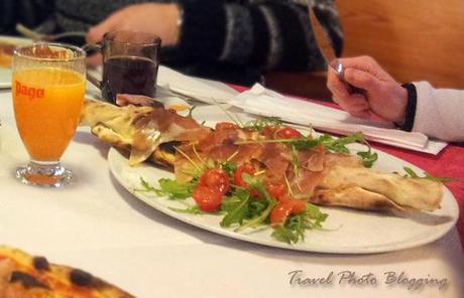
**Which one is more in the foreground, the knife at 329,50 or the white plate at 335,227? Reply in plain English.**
The nearer one is the white plate.

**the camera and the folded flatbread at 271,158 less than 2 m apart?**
yes

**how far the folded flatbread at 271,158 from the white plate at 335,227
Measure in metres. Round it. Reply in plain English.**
Around 0.10 m.

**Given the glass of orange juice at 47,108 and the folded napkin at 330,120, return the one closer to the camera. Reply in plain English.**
The nearer one is the glass of orange juice.

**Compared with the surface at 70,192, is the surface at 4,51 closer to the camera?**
no

